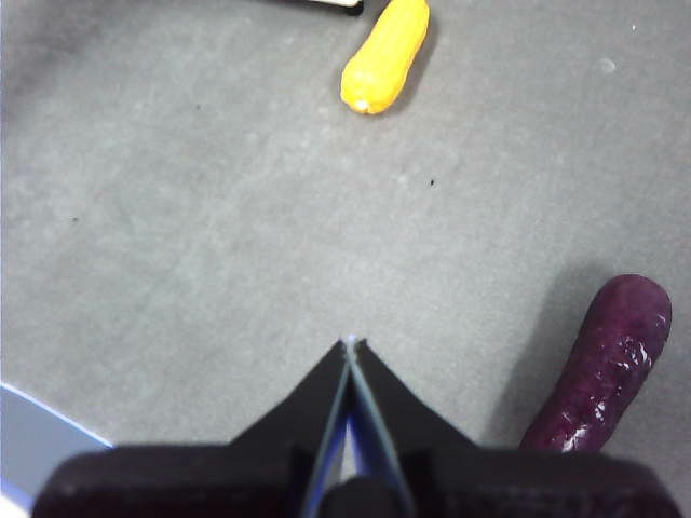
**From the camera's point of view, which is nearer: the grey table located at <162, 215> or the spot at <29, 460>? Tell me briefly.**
The spot at <29, 460>, by the look of it.

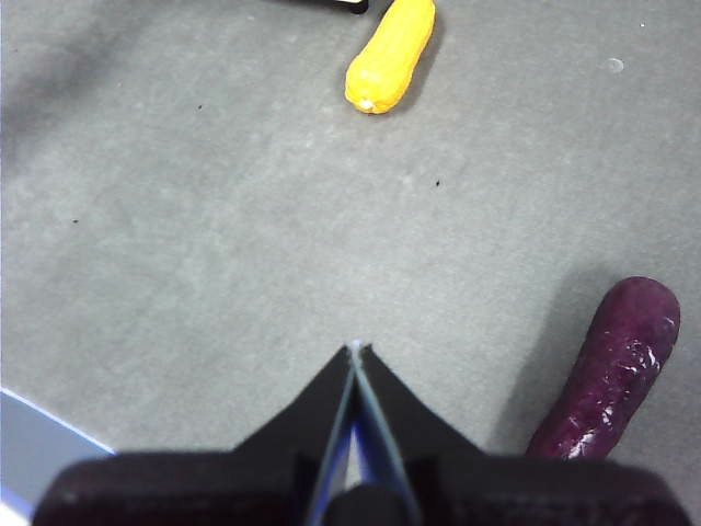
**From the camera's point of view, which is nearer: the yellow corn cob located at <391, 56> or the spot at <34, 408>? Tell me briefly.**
The spot at <34, 408>, by the look of it.

